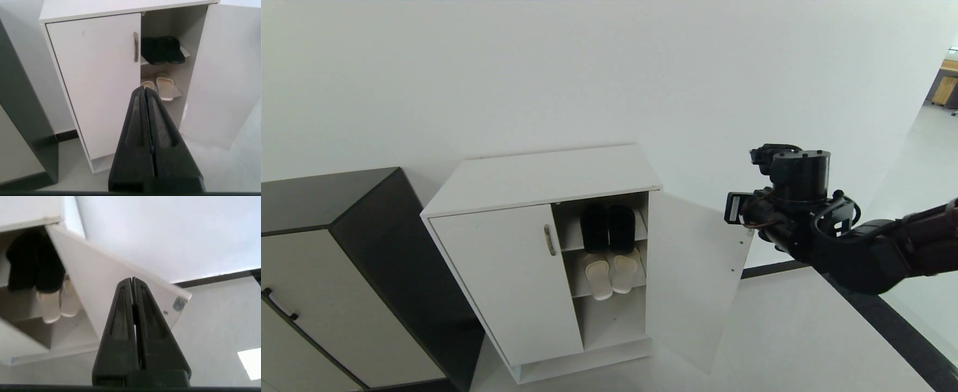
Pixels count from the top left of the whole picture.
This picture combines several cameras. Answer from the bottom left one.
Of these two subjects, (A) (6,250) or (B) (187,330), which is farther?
(B) (187,330)

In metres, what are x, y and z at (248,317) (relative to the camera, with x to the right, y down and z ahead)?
(0.727, 0.143, 1.139)

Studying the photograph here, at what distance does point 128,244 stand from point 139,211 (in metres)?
0.150

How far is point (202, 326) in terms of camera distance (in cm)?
112.0

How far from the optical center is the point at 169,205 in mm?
686

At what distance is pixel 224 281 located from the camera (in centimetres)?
125.0

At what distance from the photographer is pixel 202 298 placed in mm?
1203

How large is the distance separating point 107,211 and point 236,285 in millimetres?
1025

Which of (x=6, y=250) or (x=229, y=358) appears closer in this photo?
(x=6, y=250)

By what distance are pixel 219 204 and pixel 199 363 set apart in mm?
802

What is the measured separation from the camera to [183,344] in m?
1.070

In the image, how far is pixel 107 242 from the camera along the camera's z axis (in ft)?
2.477

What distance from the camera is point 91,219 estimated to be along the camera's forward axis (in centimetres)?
65.4

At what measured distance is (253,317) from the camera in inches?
44.83

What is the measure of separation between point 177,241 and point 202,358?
66.4cm

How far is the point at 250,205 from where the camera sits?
77.7cm

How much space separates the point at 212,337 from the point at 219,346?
0.056 metres

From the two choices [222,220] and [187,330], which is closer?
[222,220]

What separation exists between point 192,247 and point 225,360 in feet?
2.160

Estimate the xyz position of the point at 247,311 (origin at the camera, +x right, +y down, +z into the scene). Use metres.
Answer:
(0.732, 0.107, 1.157)

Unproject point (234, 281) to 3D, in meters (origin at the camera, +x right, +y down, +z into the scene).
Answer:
(0.702, -0.084, 1.251)
